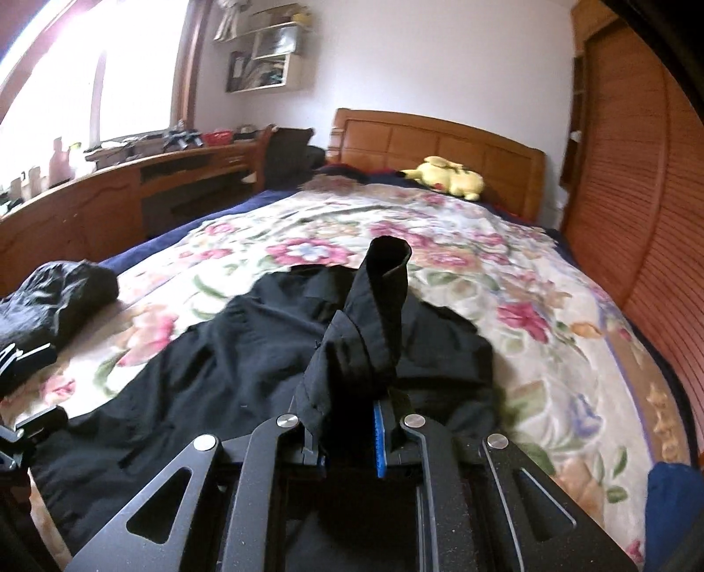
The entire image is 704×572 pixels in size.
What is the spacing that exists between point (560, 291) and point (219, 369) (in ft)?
2.515

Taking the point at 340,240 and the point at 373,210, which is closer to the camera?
the point at 340,240

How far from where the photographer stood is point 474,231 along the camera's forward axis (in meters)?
1.035

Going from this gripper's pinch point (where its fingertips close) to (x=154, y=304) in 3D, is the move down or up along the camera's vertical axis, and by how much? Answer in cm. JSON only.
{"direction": "up", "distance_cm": 3.3}

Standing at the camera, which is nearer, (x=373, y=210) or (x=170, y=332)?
(x=170, y=332)

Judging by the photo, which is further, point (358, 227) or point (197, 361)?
point (358, 227)

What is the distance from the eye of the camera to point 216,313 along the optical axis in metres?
0.369

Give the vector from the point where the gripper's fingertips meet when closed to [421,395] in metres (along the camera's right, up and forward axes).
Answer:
(0.070, -0.057, 0.126)

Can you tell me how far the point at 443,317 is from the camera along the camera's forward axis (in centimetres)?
39.7

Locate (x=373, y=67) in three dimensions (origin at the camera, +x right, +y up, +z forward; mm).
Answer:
(154, 1547, 1310)

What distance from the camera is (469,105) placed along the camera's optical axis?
1.266 meters

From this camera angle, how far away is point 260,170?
109.6 centimetres

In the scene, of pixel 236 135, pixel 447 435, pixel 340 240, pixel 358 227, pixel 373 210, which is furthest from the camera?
pixel 236 135

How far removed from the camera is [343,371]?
96 mm

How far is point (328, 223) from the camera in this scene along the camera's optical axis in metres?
0.783

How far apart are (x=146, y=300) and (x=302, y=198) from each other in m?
0.791

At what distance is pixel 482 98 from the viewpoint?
3.961ft

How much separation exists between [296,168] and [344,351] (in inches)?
58.00

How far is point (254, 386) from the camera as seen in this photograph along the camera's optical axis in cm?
25.9

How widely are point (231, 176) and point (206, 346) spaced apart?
1540mm

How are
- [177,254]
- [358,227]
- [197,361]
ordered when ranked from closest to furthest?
[197,361]
[177,254]
[358,227]

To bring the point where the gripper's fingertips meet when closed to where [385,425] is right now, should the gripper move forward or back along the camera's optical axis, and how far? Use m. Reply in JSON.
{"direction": "back", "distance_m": 0.052}

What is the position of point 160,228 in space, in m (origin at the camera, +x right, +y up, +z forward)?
(-0.955, 0.369, 1.109)

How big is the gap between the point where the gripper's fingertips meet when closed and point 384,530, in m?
0.140

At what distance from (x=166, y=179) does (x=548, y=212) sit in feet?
7.248

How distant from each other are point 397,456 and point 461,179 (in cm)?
150.7

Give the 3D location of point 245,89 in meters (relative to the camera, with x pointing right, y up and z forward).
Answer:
(-0.758, 1.534, 1.438)
